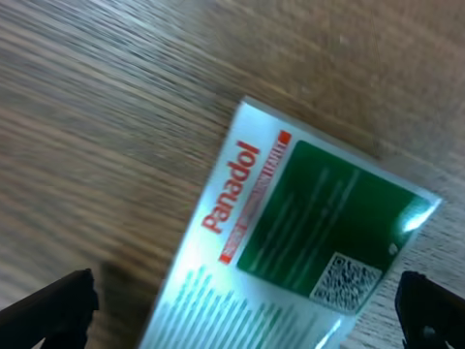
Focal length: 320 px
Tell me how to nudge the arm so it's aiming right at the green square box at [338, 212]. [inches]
0.8 inches right, 1.3 inches up
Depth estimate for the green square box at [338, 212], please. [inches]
approx. 2.8 inches
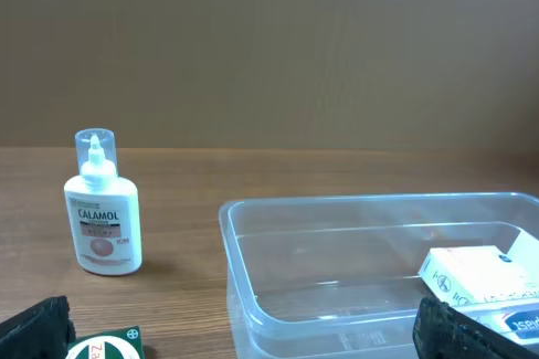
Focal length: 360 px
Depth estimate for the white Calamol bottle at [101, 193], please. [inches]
approx. 11.6 inches
